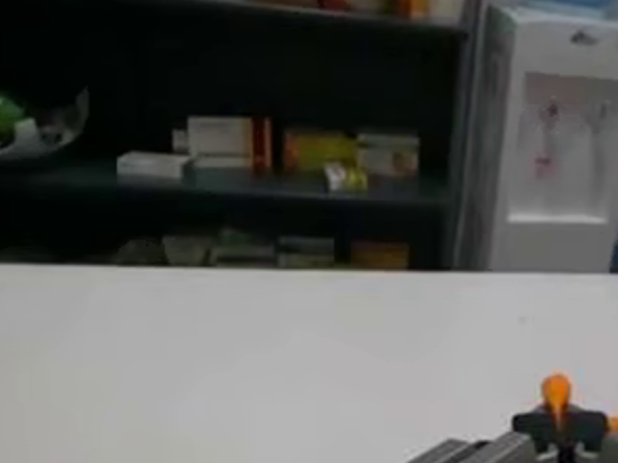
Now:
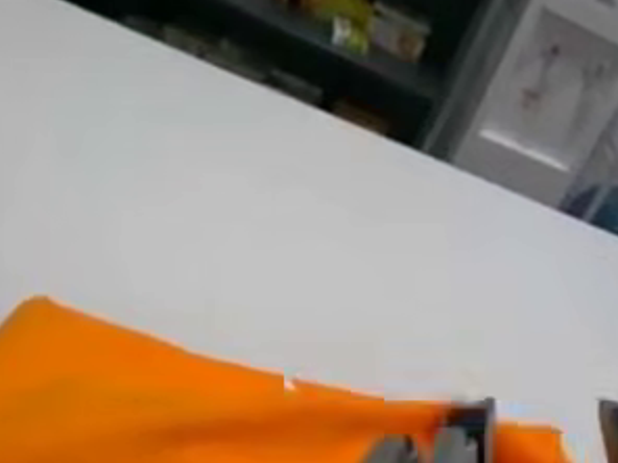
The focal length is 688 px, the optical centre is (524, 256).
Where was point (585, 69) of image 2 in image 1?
[588, 116]
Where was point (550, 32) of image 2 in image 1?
[541, 93]
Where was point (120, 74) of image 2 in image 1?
[161, 325]
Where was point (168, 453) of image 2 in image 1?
out of view
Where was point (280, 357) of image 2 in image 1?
out of view
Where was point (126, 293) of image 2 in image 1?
out of view
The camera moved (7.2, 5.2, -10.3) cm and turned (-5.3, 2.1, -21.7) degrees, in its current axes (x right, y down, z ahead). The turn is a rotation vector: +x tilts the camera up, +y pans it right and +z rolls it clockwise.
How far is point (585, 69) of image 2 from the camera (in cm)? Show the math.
In image 1: (588, 116)
Lens distortion: small
Without the rotation = (588, 116) rotated by (5.3, -2.1, 21.7) degrees = (624, 80)
Shift in x = 624 − 585 = 39 px
Pixels from centre = 624 − 524 = 100 px
Depth = (focal length × move right − pixels from centre × move ahead) / shift = (688 × 7.2 − 100 × (-10.3)) / 39 = (4953.6 − (-1030)) / 39 = 5983.6 / 39 = 153.4 cm
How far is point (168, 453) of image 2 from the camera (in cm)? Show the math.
In image 1: out of view, so can't triangulate
Depth ≈ 28.3 cm
